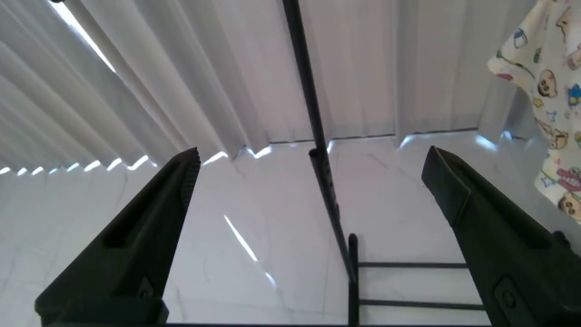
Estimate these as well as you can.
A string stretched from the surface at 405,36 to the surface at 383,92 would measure 0.28 m.
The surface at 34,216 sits 1.85 m from the camera.
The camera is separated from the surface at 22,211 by 1.92 m.
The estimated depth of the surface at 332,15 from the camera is 1.14 m.
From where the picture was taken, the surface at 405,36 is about 1.16 m away.
